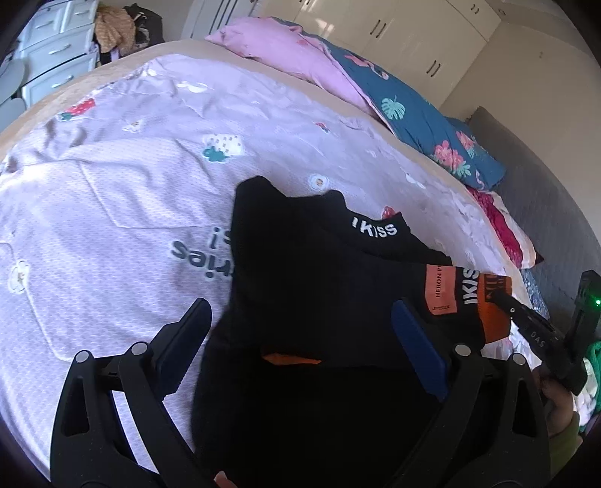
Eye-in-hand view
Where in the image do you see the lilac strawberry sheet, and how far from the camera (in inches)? (x=124, y=195), 7 inches
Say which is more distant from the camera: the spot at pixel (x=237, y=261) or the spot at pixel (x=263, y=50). spot at pixel (x=263, y=50)
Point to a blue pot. Not in the image.
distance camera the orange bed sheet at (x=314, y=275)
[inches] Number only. Can't see any orange bed sheet.
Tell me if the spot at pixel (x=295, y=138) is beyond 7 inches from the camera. Yes.
